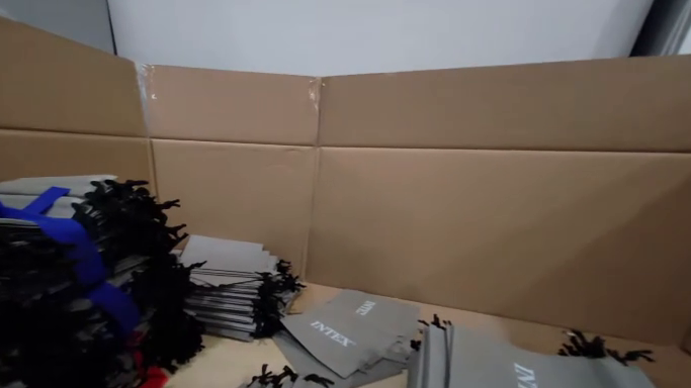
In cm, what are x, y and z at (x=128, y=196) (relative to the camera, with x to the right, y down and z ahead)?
(-23.9, 0.3, 31.7)

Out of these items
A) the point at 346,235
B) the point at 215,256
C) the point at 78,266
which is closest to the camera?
the point at 78,266

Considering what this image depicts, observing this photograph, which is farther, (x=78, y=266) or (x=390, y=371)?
(x=390, y=371)

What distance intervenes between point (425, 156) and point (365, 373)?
0.53m

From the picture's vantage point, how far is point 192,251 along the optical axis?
647 millimetres

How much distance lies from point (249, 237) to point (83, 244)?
18.78 inches

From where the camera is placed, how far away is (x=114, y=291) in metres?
0.30

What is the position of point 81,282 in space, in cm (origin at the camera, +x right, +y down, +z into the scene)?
(-25.7, 11.3, 25.6)

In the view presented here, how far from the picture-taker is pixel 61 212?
0.26 meters

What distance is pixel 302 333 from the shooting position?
1.725 ft

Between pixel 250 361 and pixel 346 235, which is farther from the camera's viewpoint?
pixel 346 235

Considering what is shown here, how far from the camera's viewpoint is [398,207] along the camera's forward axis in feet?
2.35

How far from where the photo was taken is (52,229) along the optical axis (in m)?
0.23

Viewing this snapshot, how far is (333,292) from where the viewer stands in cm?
73.0

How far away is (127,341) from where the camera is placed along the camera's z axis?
12.30 inches

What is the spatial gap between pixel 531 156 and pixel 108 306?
0.73m

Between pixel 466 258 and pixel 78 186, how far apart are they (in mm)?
692

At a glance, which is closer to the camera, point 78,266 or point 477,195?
point 78,266

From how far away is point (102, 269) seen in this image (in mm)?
276

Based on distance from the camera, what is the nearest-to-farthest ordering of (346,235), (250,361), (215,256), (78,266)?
(78,266) → (250,361) → (215,256) → (346,235)

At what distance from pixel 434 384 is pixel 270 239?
52.1 centimetres

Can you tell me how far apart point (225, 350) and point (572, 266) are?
2.175ft

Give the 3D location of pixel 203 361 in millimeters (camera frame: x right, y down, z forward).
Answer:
(-219, 346, 417)
